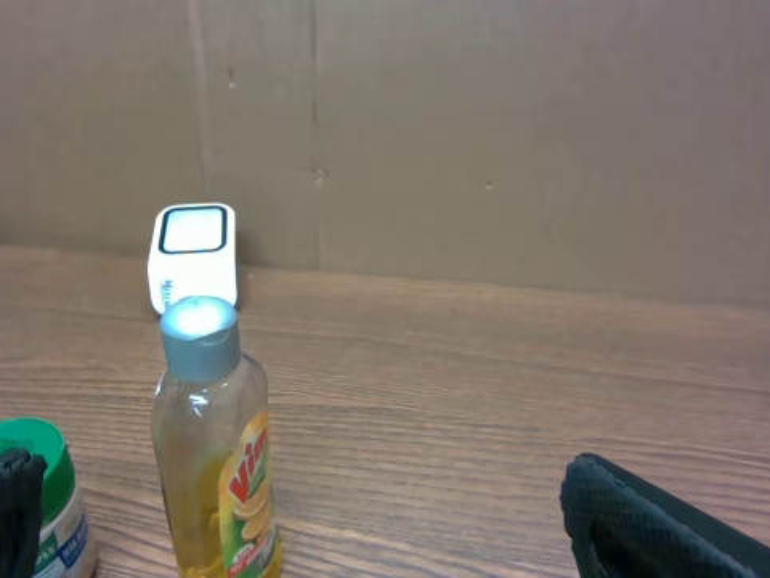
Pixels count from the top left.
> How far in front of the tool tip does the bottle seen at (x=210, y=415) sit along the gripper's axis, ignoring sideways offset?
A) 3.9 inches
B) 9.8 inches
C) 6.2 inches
A
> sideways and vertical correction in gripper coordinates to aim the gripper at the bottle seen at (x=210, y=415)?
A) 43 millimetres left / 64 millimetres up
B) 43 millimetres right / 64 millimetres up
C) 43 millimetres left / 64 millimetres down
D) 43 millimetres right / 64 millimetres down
C
